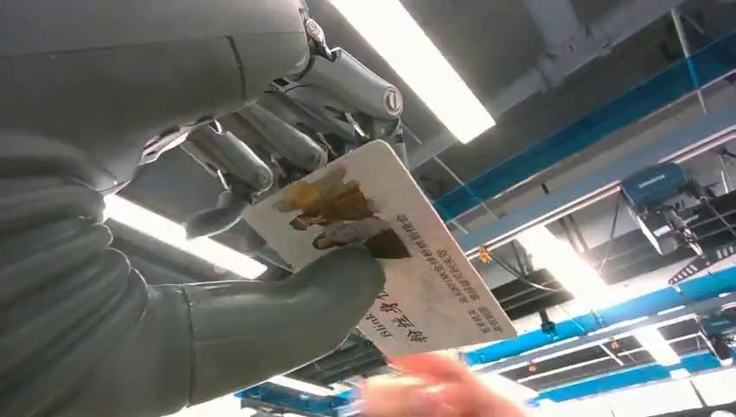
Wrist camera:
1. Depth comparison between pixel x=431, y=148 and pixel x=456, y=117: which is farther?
pixel x=431, y=148
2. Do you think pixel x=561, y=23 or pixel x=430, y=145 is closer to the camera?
pixel x=561, y=23
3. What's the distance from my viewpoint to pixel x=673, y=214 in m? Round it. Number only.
1.7
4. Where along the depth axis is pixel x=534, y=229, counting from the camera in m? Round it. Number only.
2.4
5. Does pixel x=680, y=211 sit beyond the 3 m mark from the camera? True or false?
False.
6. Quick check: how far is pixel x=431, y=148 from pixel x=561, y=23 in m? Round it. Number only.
0.9
